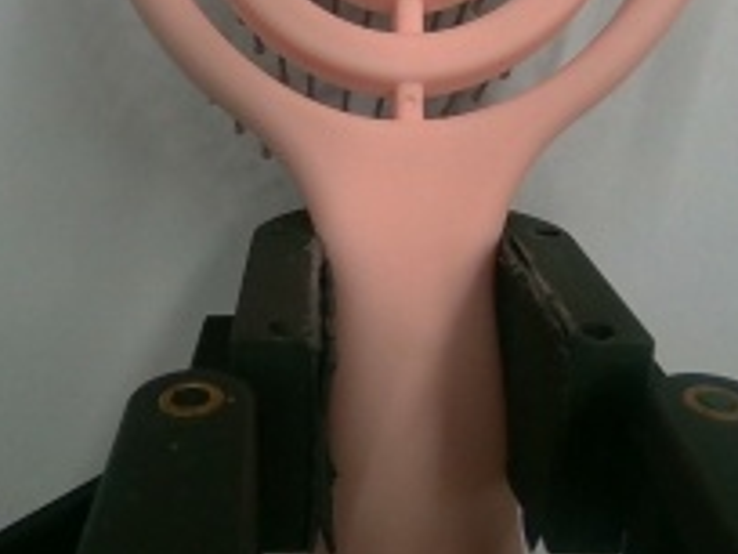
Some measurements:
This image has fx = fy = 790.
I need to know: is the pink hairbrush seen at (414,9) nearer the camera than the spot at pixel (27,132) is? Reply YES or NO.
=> YES
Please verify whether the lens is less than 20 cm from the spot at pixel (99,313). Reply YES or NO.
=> YES
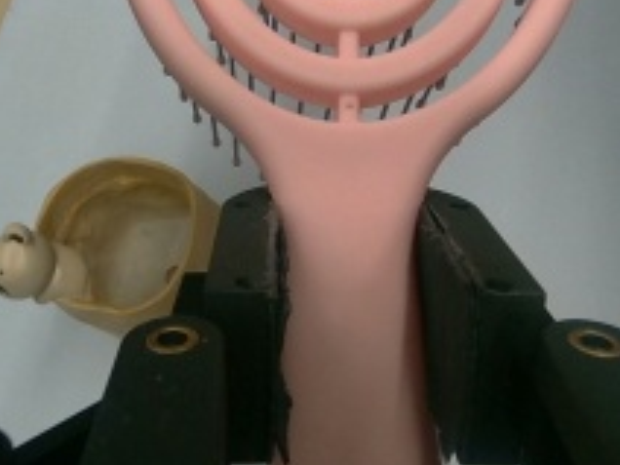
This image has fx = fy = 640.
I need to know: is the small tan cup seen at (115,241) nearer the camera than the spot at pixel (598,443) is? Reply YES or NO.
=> NO
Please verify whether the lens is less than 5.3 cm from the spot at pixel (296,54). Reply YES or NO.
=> NO
